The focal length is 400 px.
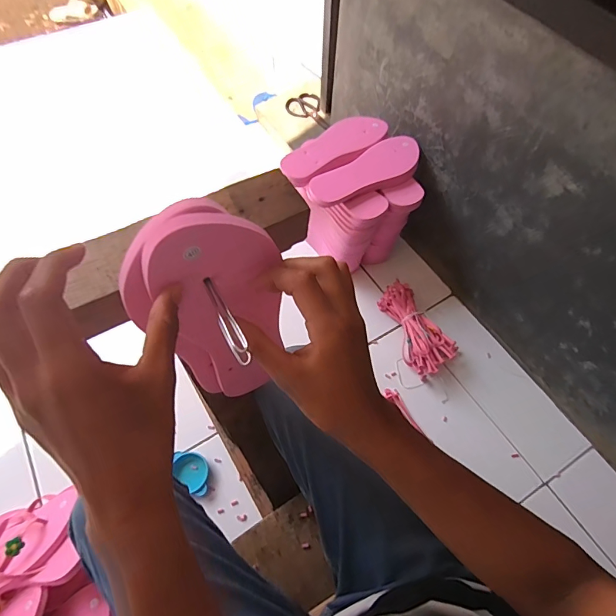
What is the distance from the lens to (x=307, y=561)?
1.952ft

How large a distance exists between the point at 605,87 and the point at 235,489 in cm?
81.3

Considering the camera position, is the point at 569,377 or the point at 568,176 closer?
the point at 568,176

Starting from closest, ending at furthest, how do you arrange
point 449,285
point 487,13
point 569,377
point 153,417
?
point 153,417 → point 487,13 → point 569,377 → point 449,285

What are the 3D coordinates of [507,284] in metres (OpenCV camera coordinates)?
(0.385, -0.045, 0.780)

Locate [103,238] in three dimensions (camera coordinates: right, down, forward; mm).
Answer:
(-152, -51, 300)

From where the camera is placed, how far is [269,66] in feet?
4.743

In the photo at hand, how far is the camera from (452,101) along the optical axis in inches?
27.90

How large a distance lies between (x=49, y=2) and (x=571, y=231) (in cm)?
269.3

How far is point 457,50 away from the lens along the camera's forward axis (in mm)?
655

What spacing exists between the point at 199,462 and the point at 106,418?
0.582 metres

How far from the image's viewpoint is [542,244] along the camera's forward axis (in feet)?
2.216

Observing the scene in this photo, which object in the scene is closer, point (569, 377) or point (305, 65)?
point (569, 377)

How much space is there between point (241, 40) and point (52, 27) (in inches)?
46.80

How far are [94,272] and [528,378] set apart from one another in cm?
82.3

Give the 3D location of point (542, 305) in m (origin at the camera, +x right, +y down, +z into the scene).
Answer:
(0.423, -0.004, 0.727)

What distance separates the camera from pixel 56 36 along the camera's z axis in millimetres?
1846

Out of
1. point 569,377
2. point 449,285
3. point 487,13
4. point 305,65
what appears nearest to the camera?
point 487,13

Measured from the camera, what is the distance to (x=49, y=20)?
6.634 ft

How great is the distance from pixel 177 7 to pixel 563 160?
6.169ft

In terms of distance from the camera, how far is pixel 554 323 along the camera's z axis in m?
0.721

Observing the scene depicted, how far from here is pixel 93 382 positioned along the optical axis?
209mm

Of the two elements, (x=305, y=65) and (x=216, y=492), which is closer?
(x=216, y=492)
